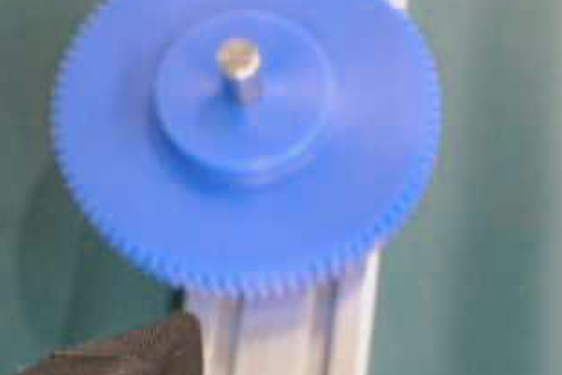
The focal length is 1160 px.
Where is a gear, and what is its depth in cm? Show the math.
Pixel: (250, 101)
Edges: (54, 93), (436, 148)
Size in pixels = √((436 - 54)² + (148 - 93)²) = 386 px
True size ≈ 11.8 cm
Distance = focal length × true size / size in pixels = 1160 × 11.8 / 386 = 35.5 cm
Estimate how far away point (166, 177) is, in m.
0.346
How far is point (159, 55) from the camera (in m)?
0.354
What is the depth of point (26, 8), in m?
0.428
